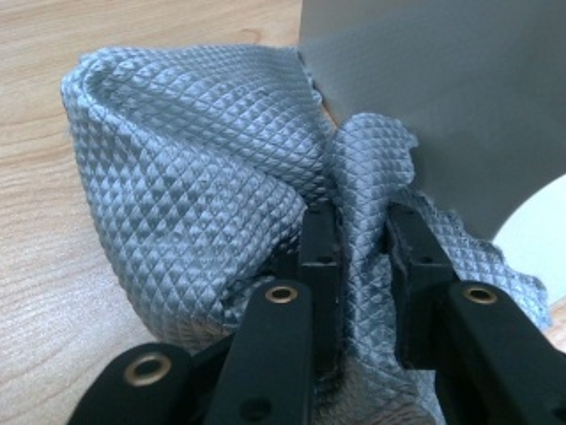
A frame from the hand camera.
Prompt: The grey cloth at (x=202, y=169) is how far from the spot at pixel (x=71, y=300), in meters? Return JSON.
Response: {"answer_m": 0.065}

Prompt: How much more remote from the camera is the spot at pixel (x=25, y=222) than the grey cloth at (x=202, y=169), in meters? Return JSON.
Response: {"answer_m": 0.040}

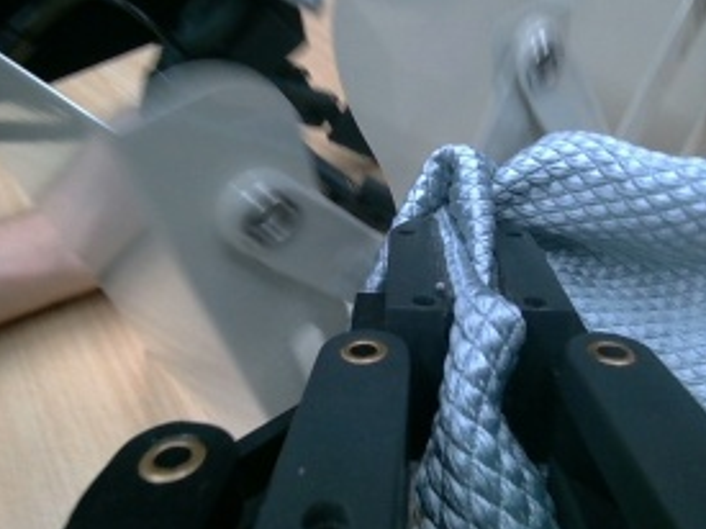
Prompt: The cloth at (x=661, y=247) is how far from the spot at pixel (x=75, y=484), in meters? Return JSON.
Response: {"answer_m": 0.225}

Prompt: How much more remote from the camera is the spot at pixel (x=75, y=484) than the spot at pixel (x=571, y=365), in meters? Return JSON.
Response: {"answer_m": 0.161}

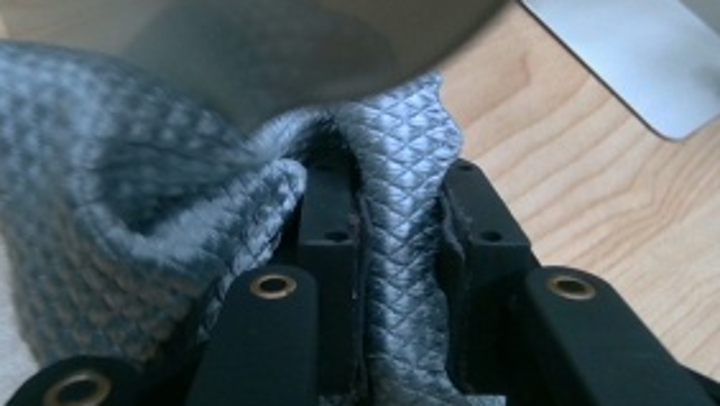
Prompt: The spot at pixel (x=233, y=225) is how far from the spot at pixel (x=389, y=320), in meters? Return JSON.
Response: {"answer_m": 0.031}

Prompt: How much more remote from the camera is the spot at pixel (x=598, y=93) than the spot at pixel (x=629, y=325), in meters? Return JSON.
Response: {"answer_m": 0.157}

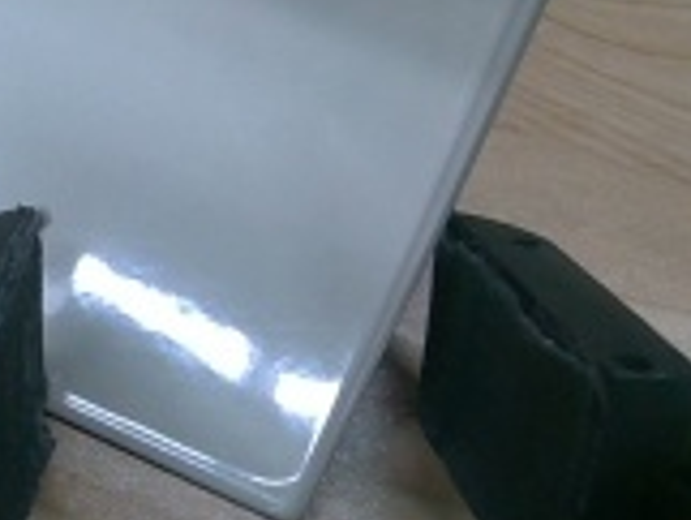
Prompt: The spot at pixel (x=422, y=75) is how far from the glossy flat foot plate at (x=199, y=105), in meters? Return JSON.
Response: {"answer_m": 0.032}

